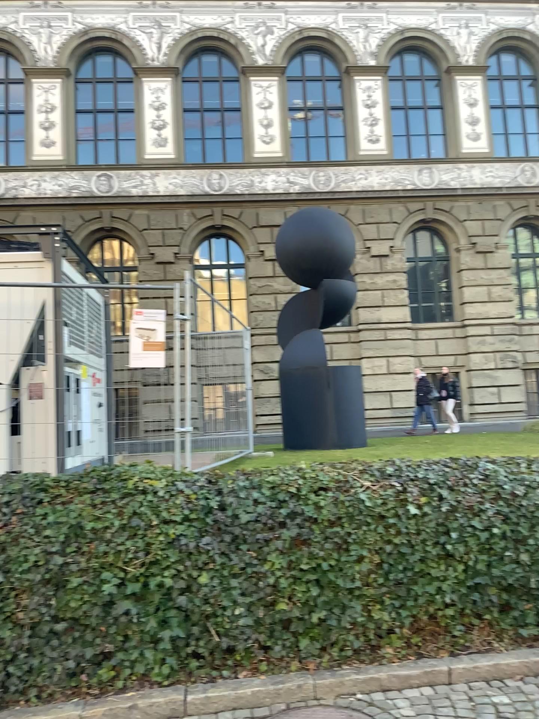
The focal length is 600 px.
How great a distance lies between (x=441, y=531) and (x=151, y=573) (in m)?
1.89

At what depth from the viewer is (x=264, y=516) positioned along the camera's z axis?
12.7 feet

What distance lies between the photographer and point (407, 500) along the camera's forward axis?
13.0 feet

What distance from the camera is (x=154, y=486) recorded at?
398cm

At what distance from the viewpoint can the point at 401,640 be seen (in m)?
3.85

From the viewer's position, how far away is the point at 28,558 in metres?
3.67

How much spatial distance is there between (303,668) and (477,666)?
3.47 ft

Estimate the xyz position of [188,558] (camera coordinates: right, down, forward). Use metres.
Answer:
(-0.51, 1.31, 3.77)

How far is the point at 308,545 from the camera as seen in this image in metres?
3.84

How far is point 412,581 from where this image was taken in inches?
152

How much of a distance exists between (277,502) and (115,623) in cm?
125

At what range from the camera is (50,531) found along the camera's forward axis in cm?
377

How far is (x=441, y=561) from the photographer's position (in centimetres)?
390

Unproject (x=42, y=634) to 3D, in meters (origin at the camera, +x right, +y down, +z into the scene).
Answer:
(-1.38, 1.72, 3.64)

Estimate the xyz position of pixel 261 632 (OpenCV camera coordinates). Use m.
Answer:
(-0.05, 1.77, 3.77)
